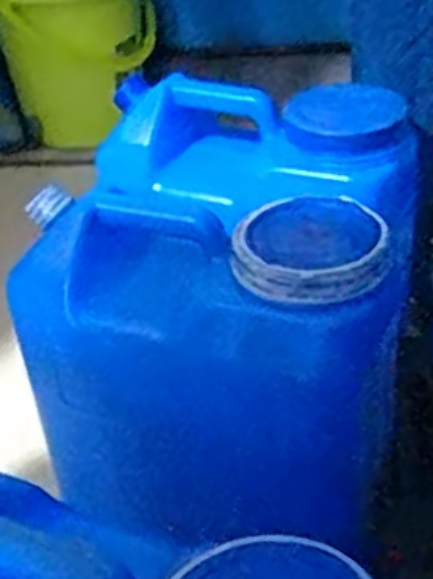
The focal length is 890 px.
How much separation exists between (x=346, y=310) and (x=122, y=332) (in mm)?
187

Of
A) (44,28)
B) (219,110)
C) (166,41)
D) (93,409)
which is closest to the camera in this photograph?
(93,409)

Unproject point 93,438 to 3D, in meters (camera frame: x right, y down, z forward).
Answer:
(-0.107, 0.130, 0.765)

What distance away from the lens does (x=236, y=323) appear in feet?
2.252

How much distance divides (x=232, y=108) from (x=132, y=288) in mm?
267

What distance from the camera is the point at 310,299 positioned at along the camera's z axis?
0.637 m

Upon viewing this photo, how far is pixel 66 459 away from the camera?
77.8cm

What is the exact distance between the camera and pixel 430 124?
0.953m

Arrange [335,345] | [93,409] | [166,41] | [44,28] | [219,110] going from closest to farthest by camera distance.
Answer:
[335,345] → [93,409] → [219,110] → [44,28] → [166,41]

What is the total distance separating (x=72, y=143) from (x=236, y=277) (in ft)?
3.603

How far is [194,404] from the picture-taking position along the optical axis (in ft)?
2.372

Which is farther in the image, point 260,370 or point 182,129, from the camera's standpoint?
point 182,129

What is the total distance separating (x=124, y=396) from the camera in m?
0.747

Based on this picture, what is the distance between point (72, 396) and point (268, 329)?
19.8cm

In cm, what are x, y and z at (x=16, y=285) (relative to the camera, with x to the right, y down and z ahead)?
(-17.1, -0.2, 77.3)

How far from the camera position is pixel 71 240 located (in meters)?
0.750

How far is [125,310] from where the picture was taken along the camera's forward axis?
2.389 feet

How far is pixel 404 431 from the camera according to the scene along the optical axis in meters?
0.803

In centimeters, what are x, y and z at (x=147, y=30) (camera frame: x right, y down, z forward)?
(-12.5, -47.1, 169.2)

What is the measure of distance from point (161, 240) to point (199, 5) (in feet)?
4.456

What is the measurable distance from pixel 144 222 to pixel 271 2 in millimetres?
1083

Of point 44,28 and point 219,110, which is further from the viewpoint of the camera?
point 44,28

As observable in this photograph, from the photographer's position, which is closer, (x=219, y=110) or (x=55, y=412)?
(x=55, y=412)
